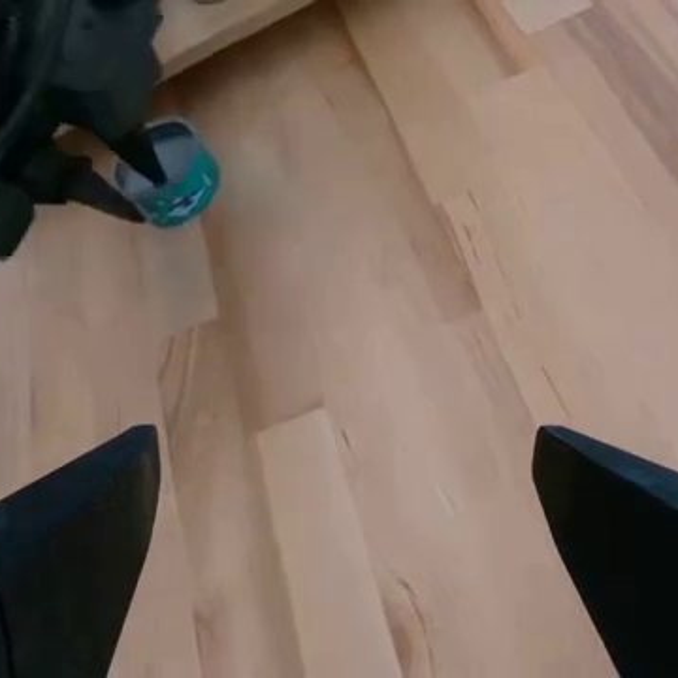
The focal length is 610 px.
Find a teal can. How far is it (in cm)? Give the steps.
Location: (172, 204)
Edges: (135, 204), (202, 144)
Size in the image = √((202 - 135)² + (204 - 144)²) = 90 px
Real size ≈ 5.8 cm
Depth = focal length × real size / size in the image = 610 × 5.8 / 90 = 39.3 cm
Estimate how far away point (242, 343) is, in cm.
35.3
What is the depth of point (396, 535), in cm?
28.1
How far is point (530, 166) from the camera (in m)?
0.34
